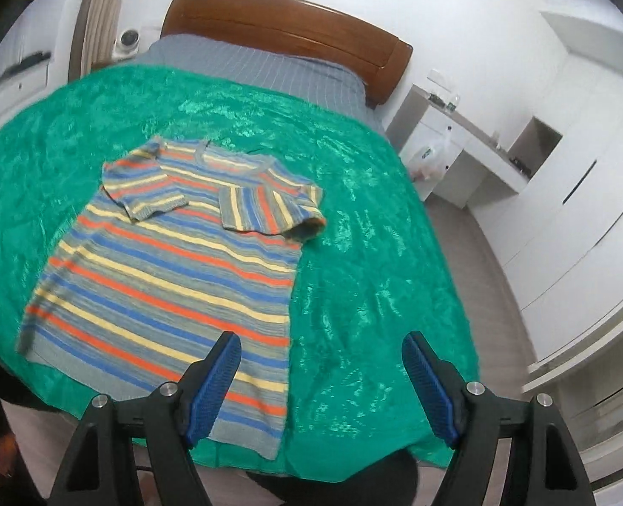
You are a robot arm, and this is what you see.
**Question:** Tell me the distance between the camera and the spot at (256,430). Answer in millimetres. Digits only.
**Answer:** 214

**Question:** Which is the far one, the spot at (233,422) or the spot at (495,142)?
**Answer:** spot at (495,142)

**Question:** How far is the spot at (516,195) from where the picture was taken (millimetres)? Digits only.
**Answer:** 1717

**Question:** Depth to the spot at (299,113), please. Answer in millimetres. Digits only.
**Answer:** 833

**Question:** does the camera sit more than 770mm from the spot at (522,254)
**Answer:** Yes.

**Question:** What is the distance between the camera and the spot at (432,399) (millimetres)? Digits only.
**Answer:** 74

